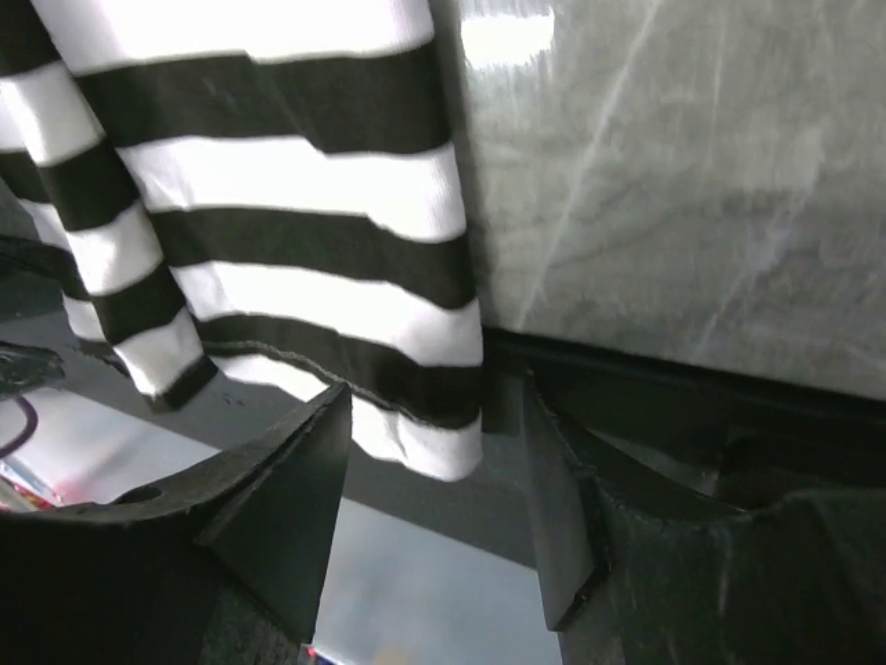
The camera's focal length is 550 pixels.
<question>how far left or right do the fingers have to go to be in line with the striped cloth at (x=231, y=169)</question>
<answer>Left 52 millimetres.</answer>
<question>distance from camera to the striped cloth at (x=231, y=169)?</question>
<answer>140 millimetres.</answer>
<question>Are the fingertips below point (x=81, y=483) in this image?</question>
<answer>No.</answer>
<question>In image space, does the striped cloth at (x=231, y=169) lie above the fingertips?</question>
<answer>Yes.</answer>
